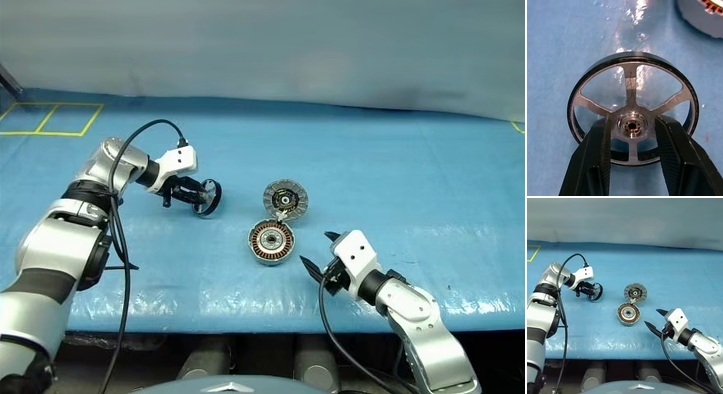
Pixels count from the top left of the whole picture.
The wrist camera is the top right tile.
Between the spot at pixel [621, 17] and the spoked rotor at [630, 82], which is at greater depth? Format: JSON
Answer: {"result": "spot at pixel [621, 17]"}
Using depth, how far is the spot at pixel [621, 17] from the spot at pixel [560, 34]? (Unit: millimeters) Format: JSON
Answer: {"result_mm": 66}
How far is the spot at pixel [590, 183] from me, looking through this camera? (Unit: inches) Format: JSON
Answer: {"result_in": 2.4}
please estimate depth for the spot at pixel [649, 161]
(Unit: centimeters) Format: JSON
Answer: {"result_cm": 10.6}
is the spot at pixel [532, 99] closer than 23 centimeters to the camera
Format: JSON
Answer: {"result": true}
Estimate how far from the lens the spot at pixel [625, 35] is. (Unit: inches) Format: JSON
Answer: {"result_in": 6.4}
